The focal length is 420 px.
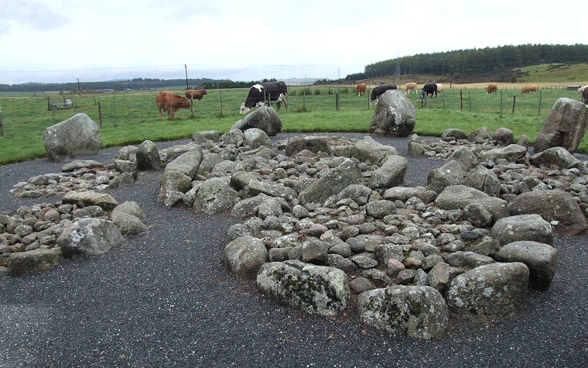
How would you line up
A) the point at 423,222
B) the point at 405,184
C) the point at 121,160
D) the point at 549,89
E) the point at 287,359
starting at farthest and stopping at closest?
the point at 549,89 > the point at 121,160 > the point at 405,184 > the point at 423,222 > the point at 287,359

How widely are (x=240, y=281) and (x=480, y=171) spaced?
6.14 m

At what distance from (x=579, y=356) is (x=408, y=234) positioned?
2904mm

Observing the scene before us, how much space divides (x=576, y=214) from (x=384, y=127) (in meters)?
11.1

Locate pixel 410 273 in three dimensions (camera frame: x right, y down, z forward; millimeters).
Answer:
(1610, 1230, 5867)

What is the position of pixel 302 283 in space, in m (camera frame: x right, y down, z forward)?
(0.11, 1.31, 5.61)

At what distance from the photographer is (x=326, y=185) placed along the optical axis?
30.6 feet

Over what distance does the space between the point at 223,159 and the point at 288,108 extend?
738 inches

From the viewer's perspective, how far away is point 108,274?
6.72m

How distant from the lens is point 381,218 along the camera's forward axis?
8023 mm

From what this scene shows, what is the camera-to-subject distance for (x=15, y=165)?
15234 millimetres

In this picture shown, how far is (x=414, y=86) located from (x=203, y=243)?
54364mm

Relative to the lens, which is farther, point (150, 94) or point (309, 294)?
point (150, 94)

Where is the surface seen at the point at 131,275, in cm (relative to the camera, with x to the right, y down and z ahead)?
(-255, 144, 669)

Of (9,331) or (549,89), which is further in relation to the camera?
(549,89)

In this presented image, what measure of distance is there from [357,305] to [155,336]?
2555 millimetres

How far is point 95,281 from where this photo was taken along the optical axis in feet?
21.4

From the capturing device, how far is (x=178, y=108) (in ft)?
92.1

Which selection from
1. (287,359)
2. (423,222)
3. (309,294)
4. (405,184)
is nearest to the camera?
(287,359)

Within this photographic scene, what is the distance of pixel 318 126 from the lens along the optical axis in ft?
69.0

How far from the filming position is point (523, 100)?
41.0m

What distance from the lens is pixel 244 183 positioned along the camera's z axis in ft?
32.8

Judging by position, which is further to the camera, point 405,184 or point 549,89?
point 549,89
